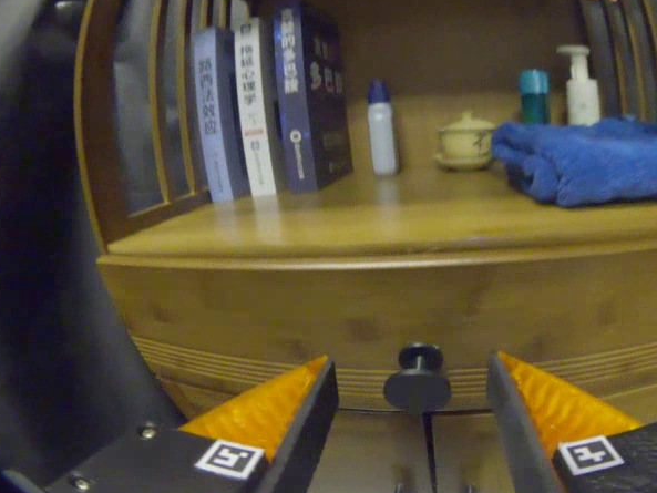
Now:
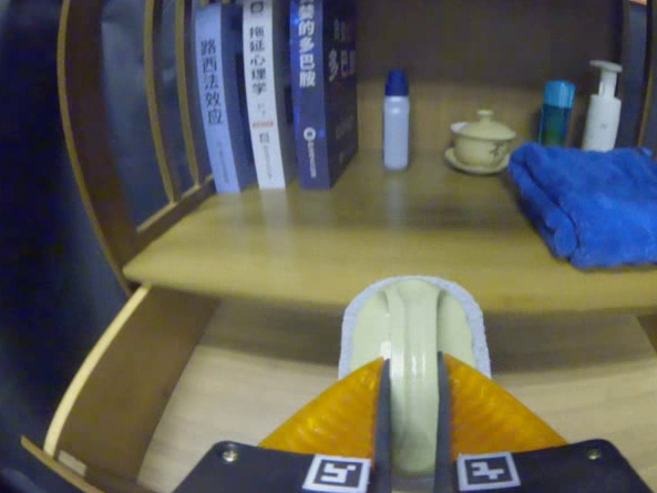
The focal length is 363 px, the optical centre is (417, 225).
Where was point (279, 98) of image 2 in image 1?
[268, 108]
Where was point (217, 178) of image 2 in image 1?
[212, 188]
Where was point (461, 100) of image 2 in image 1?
[445, 109]
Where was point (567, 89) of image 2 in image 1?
[540, 76]
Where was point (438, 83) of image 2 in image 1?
[421, 96]
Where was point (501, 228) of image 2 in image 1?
[491, 197]
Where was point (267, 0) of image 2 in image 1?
[254, 22]
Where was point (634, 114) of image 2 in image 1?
[613, 98]
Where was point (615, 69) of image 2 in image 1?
[583, 51]
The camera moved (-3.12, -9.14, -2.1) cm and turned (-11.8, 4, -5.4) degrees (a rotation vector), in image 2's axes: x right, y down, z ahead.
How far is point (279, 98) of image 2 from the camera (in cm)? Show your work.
In image 1: (268, 108)
Lens distortion: too large to triangulate
Depth ≈ 34.6 cm
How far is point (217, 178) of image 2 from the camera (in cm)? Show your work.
In image 1: (212, 188)
Lens distortion: too large to triangulate
Depth ≈ 36.9 cm
